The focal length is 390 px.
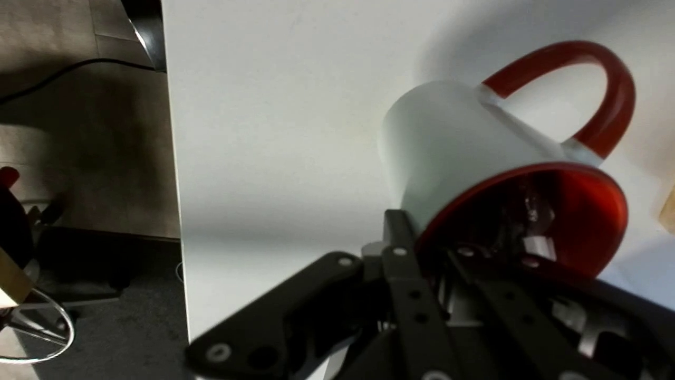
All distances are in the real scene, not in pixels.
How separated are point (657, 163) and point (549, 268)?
10.60 inches

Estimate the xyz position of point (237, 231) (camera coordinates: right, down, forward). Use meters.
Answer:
(-0.086, 0.034, 0.324)

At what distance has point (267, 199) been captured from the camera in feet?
1.00

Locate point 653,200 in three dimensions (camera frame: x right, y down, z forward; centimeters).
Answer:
(26.5, 0.8, 32.7)

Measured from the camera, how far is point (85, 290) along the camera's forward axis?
1.62 meters

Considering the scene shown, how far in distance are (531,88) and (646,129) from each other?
0.10 metres

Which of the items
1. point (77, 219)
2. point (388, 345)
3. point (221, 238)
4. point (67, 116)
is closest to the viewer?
point (388, 345)

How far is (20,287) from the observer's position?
432mm

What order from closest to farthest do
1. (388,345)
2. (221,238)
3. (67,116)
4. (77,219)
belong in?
1. (388,345)
2. (221,238)
3. (67,116)
4. (77,219)

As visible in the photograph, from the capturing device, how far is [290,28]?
22.7 centimetres

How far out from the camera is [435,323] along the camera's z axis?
8.6 centimetres

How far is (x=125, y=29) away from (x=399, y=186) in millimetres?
1168

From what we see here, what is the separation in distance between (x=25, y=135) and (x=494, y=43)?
1.48m

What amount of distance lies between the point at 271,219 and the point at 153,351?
2.04 meters

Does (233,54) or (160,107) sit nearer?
(233,54)

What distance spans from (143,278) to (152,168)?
0.55 metres

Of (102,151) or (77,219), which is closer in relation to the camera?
(102,151)

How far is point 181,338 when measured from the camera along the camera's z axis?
1.91 m

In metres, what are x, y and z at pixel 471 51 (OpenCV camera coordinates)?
(0.082, -0.088, 0.243)

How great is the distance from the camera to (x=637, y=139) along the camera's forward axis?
290mm

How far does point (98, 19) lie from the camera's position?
1.04 meters

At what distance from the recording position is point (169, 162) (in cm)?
134.3
